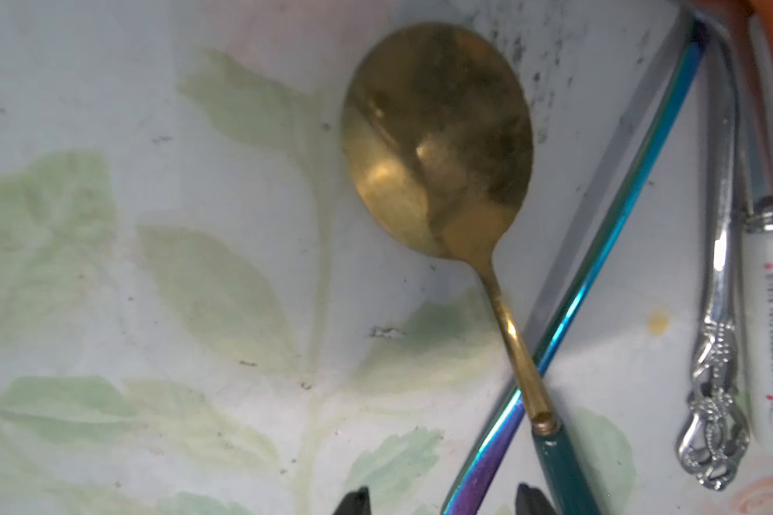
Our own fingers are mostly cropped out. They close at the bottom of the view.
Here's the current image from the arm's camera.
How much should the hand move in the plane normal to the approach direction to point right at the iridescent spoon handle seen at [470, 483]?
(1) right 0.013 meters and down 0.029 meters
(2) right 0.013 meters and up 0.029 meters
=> 1
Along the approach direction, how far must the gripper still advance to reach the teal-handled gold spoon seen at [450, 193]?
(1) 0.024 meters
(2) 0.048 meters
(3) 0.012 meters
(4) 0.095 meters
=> 1
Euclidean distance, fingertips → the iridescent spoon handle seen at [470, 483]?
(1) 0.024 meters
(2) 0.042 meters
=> 2
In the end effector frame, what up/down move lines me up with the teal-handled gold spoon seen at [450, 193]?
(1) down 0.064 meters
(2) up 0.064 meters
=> 2
